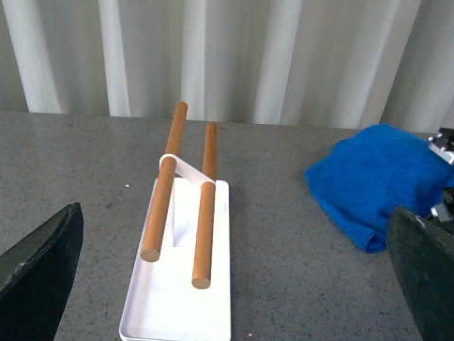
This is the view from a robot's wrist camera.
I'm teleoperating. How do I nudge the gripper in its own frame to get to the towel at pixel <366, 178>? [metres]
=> 0.215 to the right; 0.221 down; 0.324 forward
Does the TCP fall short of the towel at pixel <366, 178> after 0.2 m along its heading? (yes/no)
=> yes
